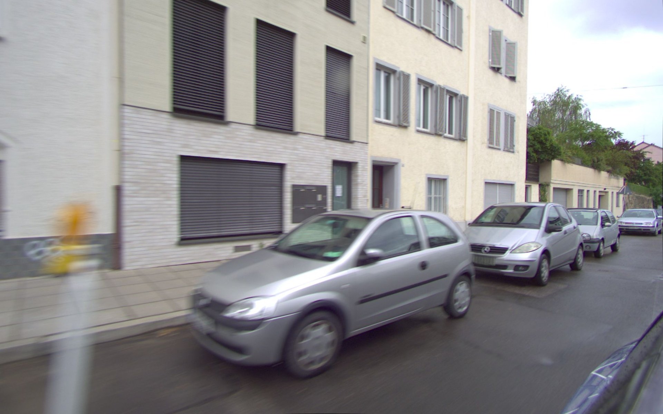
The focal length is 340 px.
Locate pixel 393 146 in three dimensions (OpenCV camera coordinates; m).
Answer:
(2.14, -1.79, 11.15)

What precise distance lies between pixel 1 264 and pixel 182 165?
121 inches

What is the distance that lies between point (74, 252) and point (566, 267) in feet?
33.6

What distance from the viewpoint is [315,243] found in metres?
4.83

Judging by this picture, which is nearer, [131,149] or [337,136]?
[131,149]

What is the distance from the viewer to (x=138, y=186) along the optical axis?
6196 mm

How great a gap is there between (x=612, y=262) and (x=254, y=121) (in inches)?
385

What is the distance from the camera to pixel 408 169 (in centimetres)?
1168

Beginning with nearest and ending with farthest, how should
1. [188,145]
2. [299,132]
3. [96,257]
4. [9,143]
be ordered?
[9,143] < [96,257] < [188,145] < [299,132]

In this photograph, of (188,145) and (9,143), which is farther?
(188,145)

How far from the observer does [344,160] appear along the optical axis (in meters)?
9.79

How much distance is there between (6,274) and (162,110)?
3459 mm

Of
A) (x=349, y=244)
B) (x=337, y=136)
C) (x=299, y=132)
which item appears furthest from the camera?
(x=337, y=136)

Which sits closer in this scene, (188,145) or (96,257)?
(96,257)

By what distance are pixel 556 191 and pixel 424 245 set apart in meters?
20.3

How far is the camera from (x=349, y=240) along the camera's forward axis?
4.95 meters

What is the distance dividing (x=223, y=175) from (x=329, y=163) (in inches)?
115

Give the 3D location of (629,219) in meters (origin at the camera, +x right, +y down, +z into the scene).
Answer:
(16.36, 0.86, 18.53)

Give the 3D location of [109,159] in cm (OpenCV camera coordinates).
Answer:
(-385, -74, 607)

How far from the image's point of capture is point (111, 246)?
6087 mm

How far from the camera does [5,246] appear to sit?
523 cm

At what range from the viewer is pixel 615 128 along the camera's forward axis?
27.0 metres

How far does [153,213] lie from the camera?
638 centimetres
